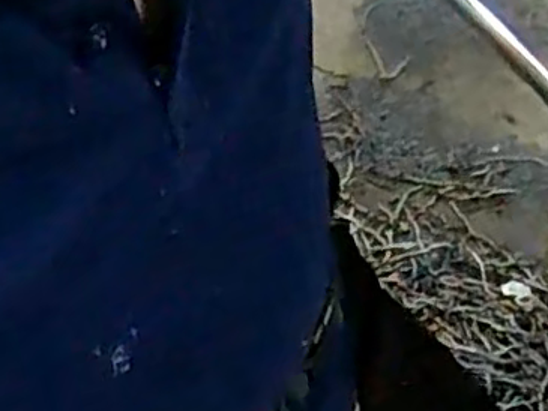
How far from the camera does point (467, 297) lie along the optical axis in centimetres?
129.6

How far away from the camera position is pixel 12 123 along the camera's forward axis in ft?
0.701

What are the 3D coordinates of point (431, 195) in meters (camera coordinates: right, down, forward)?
(0.272, -0.017, 1.443)

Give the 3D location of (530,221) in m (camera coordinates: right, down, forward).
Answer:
(0.439, 0.027, 1.420)

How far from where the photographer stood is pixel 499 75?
5.120 feet

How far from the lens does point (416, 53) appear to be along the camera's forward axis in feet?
5.330

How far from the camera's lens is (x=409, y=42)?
5.369 ft

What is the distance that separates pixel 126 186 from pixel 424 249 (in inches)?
46.35

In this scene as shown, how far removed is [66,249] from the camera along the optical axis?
24.9 cm

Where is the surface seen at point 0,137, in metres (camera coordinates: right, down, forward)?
(-0.067, -0.017, 0.213)

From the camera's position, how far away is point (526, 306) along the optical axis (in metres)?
1.295

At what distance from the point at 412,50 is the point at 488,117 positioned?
21.3 cm

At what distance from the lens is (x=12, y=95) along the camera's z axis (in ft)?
0.688

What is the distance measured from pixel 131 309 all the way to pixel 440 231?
1.163 meters

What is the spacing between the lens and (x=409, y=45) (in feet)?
5.363

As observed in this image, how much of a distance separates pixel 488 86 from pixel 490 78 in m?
0.020

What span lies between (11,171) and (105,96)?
31 mm

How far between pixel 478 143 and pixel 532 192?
13.5 cm
